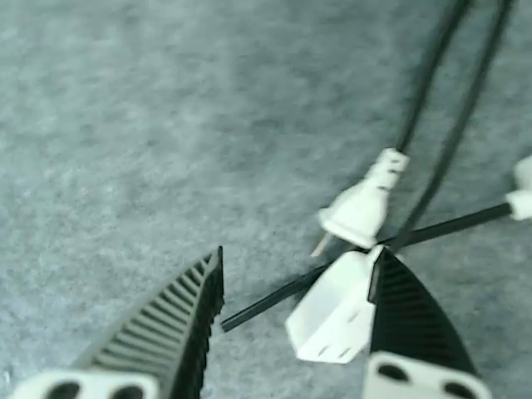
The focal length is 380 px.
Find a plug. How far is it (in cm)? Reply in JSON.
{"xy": [355, 216], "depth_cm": 15.6}
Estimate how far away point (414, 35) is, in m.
0.141
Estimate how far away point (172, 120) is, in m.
0.147
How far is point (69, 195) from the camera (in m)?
0.155
